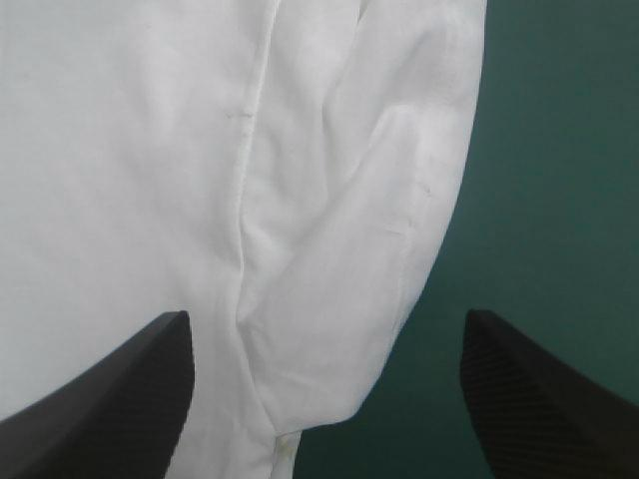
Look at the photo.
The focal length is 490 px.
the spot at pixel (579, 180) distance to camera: 21.2 centimetres
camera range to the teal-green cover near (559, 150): 21.2 centimetres
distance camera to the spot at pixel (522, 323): 21.4 centimetres
